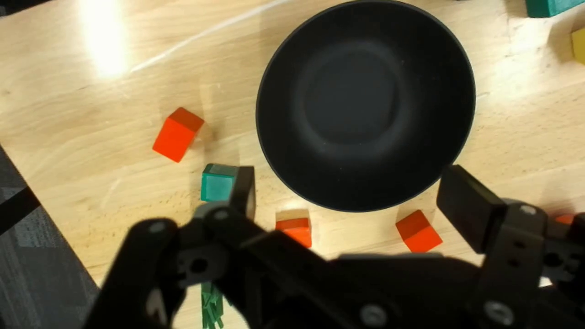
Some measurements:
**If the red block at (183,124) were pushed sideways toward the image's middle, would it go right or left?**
right

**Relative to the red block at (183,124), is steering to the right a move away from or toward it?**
away from

